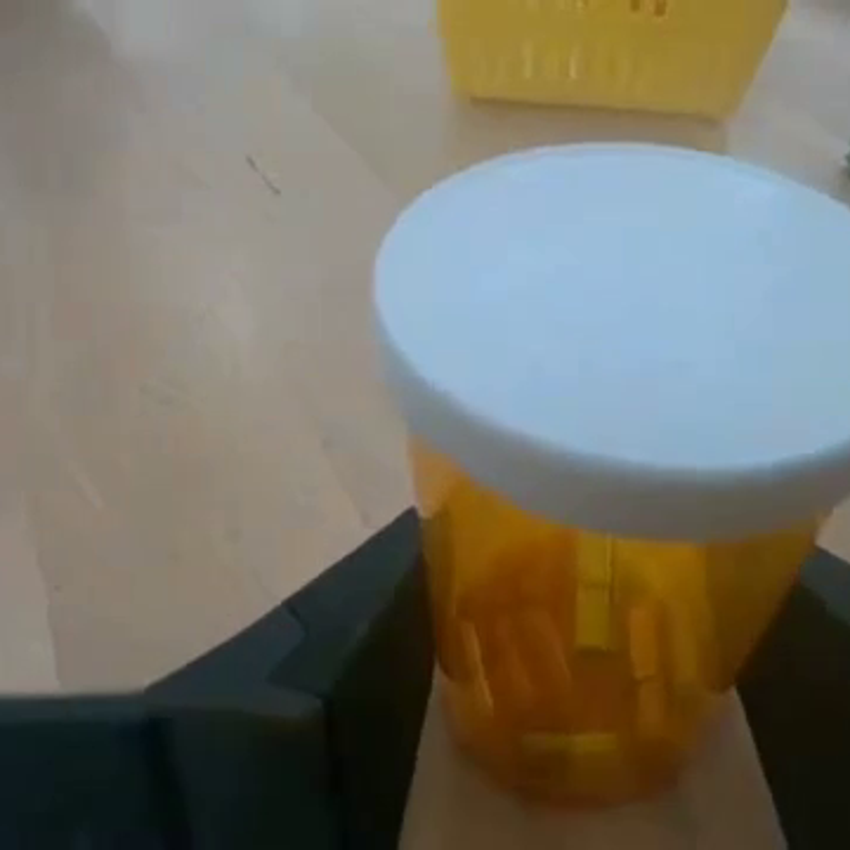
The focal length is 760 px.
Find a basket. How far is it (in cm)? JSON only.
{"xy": [626, 55], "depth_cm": 21.3}
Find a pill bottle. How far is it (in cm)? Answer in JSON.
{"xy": [657, 322], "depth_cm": 5.4}
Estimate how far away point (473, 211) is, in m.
0.064
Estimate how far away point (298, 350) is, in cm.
15.8
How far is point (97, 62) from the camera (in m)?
0.267
